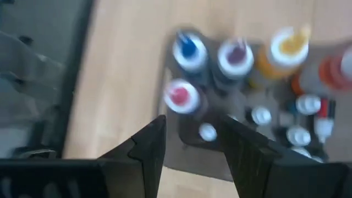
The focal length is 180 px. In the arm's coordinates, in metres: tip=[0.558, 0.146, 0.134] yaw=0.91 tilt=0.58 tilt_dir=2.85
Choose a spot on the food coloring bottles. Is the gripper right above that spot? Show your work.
Food coloring bottles: pixel (236, 57)
Spot straight below the gripper: (204, 129)
Offset right in the picture ≈ 0.032 m
Offset up in the picture ≈ 0.057 m
Picture right, in the arm's axes = (cos(yaw), sin(yaw)) = (cos(0.91), sin(0.91)) = (0.614, 0.790)
Picture up, in the arm's axes = (-sin(yaw), cos(yaw)) = (-0.790, 0.614)
Move = offset right × picture right + offset up × picture up = 0.032 × (0.614, 0.790) + 0.057 × (-0.790, 0.614) = (-0.025, 0.060) m
Target = tip + move = (0.558, 0.146) + (-0.025, 0.060) = (0.533, 0.206) m
Distance to move = √((-0.025)² + 0.060²) = 0.065 m
Lined up (within 0.02 m)? 0.065 ≥ 0.02, so no
